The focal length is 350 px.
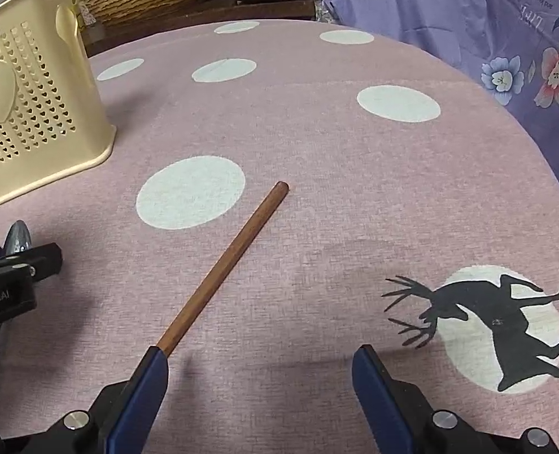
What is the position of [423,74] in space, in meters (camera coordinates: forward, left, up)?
(0.315, -0.150, 0.161)

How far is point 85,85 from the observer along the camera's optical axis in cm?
22.5

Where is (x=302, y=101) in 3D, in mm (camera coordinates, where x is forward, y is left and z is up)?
(281, -20, 106)

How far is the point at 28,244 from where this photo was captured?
0.586 ft

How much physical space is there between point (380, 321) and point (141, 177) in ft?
0.60

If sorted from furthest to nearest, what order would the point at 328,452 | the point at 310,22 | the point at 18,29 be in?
1. the point at 310,22
2. the point at 18,29
3. the point at 328,452

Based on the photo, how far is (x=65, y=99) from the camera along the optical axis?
206 mm

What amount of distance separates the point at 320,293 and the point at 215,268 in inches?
2.08

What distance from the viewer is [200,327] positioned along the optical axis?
0.15 metres

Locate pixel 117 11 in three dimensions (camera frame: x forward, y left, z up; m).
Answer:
(0.652, 0.375, 0.533)

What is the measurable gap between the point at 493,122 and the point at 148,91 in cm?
34.2

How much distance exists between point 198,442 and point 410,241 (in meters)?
0.14

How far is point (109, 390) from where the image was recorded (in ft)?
0.27

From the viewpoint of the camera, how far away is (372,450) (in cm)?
10.5

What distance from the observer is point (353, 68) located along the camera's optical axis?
12.92 inches

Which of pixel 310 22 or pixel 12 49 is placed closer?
pixel 12 49

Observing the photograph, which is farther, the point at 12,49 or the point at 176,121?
the point at 176,121

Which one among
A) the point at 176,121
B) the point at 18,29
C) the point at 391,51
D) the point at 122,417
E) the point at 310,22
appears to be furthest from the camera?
the point at 310,22

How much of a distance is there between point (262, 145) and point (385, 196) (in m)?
0.09

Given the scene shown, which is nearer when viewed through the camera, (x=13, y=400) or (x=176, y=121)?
(x=13, y=400)

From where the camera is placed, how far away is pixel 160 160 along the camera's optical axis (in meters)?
0.24

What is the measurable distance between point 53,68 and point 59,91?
0.063 feet

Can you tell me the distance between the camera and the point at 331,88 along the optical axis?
0.30m
